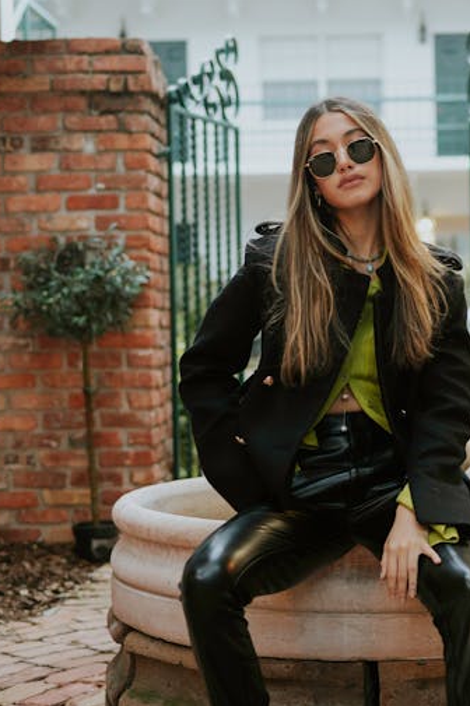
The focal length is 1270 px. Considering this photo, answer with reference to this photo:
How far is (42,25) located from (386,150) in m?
13.4

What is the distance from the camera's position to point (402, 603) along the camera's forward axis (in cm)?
300

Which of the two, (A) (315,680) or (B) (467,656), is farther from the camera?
(A) (315,680)

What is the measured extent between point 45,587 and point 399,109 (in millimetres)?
12938

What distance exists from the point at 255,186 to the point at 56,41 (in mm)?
10937

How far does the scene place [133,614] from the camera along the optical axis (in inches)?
136

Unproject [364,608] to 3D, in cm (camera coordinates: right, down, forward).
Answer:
(31, 61, 301)

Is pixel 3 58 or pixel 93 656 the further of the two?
pixel 3 58

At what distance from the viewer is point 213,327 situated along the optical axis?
312 cm

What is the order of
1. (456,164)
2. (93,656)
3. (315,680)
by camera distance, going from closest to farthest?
(315,680) < (93,656) < (456,164)

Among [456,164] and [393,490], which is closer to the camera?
[393,490]

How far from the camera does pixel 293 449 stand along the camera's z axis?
9.68ft

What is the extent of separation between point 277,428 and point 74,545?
3521 millimetres

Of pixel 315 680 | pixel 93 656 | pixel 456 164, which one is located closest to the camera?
pixel 315 680

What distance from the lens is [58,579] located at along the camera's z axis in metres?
5.90

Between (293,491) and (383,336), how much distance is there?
43cm

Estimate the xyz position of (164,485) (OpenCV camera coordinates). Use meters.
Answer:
(-0.22, 0.43, 4.12)

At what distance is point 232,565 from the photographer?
111 inches

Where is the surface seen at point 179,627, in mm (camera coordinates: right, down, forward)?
(-138, 699, 3282)

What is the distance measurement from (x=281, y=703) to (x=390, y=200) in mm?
1264

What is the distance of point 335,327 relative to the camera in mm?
3000

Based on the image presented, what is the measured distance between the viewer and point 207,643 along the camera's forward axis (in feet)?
9.22

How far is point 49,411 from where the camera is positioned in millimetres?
6390
